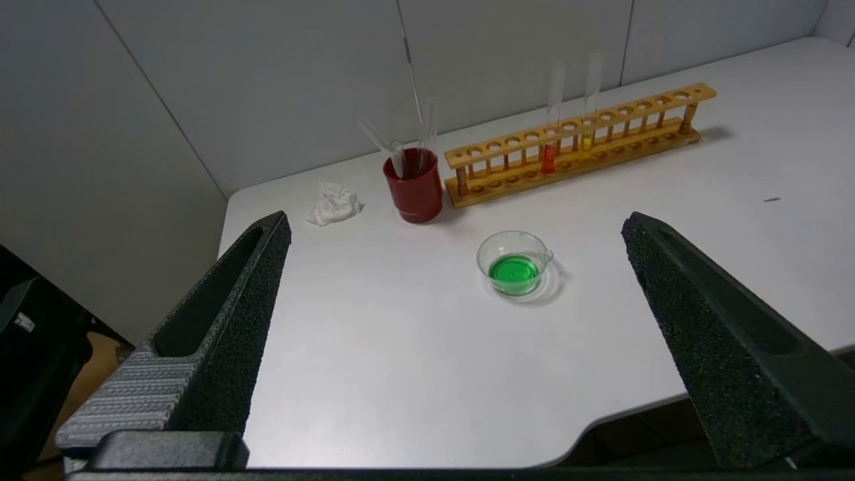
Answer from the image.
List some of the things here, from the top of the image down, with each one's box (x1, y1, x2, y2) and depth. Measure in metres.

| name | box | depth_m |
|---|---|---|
| glass test tube | [582, 51, 603, 151] | 0.800 |
| glass test tube | [541, 61, 565, 174] | 0.762 |
| wooden test tube rack | [445, 84, 716, 208] | 0.681 |
| red cup | [383, 148, 443, 223] | 0.625 |
| crumpled white tissue | [307, 182, 364, 226] | 0.707 |
| glass bowl | [477, 230, 554, 296] | 0.573 |
| green liquid | [488, 255, 539, 295] | 0.563 |

